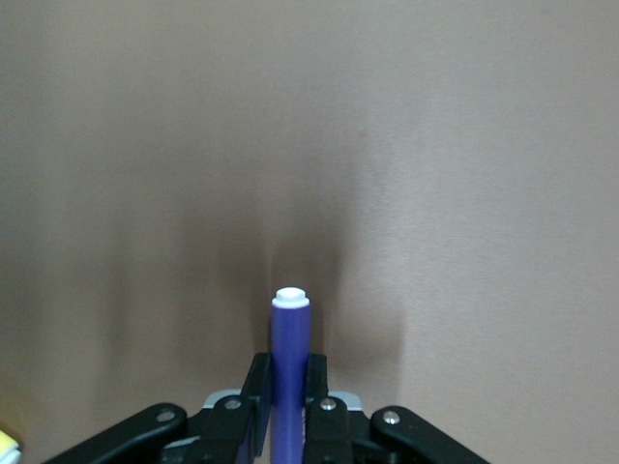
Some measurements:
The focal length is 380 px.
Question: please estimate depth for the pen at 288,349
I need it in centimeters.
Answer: 14.6

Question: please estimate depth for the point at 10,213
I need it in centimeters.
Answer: 15.9

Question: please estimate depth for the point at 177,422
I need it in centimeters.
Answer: 10.8

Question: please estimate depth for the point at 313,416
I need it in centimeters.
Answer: 11.2

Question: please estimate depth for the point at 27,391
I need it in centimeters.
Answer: 16.4

